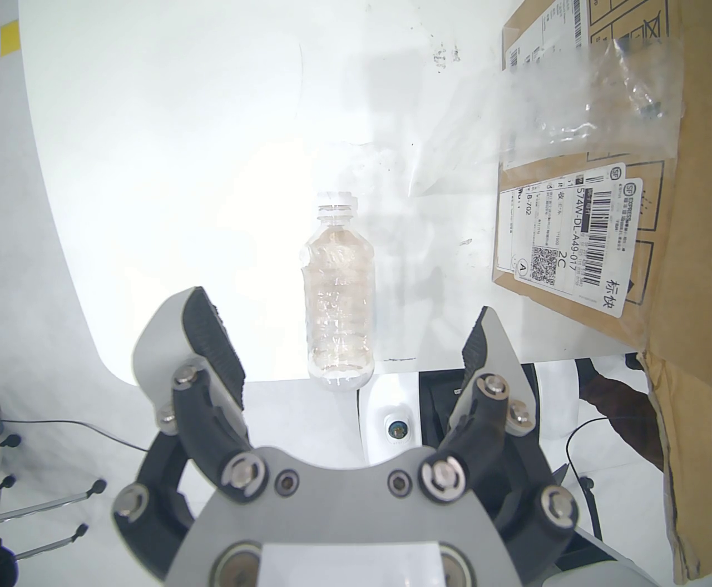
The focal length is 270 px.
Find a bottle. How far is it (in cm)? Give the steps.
Location: (337, 259)
Edge pixels: (338, 192), (338, 389)
Size in the image = 389 - 192 = 197 px
Real size ≈ 18.0 cm
Depth = focal length · real size / size in the image = 270 · 18.0 / 197 = 24.7 cm
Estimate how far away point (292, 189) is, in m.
0.255
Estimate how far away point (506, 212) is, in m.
0.244
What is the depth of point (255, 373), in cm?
31.4
